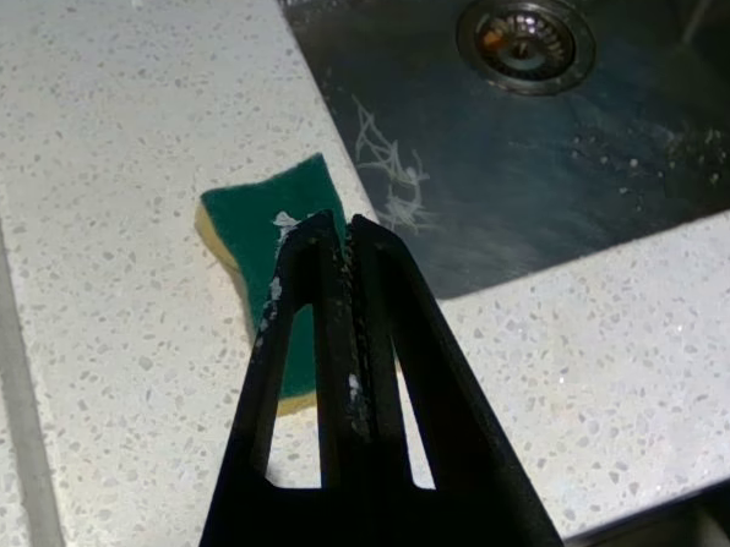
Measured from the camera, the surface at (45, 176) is 33 centimetres away.
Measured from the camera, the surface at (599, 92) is 65 centimetres away.
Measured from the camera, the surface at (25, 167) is 33 centimetres away.
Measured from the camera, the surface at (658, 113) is 65 centimetres away.
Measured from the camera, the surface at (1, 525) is 23 centimetres away.
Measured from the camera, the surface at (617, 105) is 65 centimetres away.
